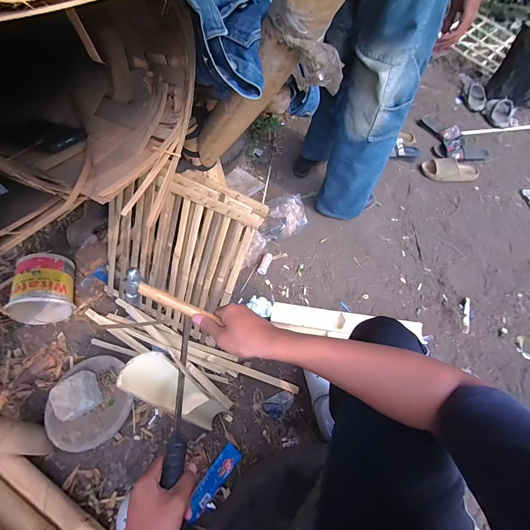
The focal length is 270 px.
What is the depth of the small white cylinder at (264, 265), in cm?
109.3
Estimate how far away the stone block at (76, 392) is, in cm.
80.1
